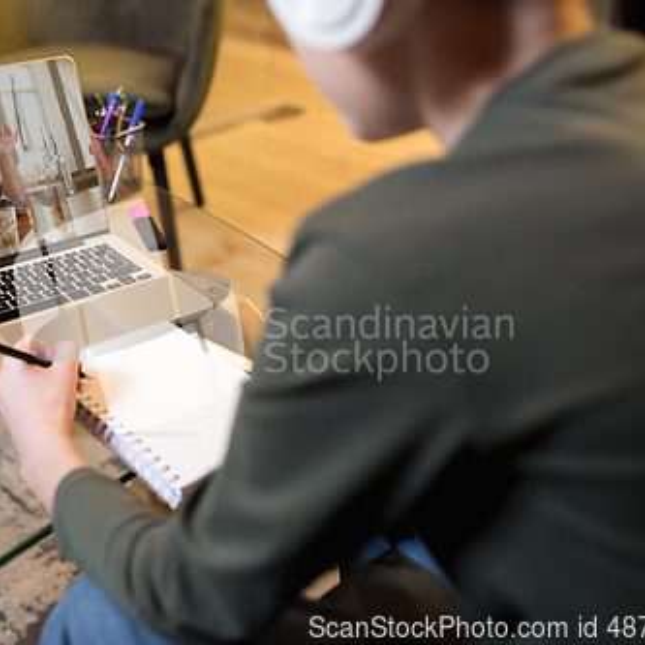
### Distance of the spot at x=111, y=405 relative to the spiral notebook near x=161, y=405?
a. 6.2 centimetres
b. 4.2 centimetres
b

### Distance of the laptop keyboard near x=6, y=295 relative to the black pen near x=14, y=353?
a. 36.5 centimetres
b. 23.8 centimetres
b

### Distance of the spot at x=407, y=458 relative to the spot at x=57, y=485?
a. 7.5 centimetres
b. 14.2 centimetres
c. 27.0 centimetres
c

